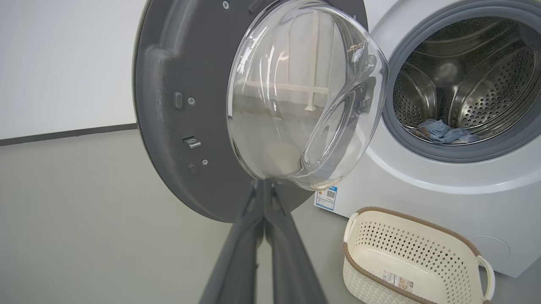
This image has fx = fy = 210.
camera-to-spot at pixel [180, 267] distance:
0.556 m
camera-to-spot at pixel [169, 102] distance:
0.182 m
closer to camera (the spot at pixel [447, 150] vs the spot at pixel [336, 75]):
the spot at pixel [336, 75]
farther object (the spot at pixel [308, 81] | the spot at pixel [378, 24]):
the spot at pixel [378, 24]
